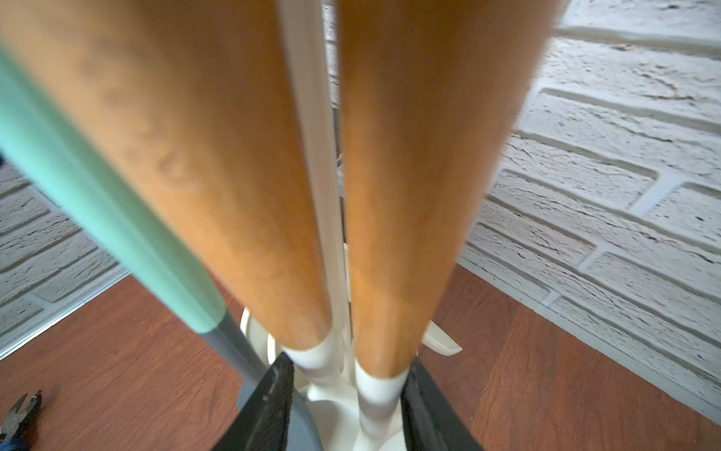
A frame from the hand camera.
The point at (556, 241) is at a depth of 11.7 inches.
In this photo, of the point at (92, 375) and the point at (555, 52), the one closer to the camera is the point at (555, 52).
The point at (548, 304) and the point at (575, 114) differ in depth, and the closer of them is the point at (575, 114).
Comparing the point at (501, 414) and the point at (483, 291), the more distant object is the point at (483, 291).
Between the point at (548, 304) and the point at (92, 375), the distance is 24.3 inches.
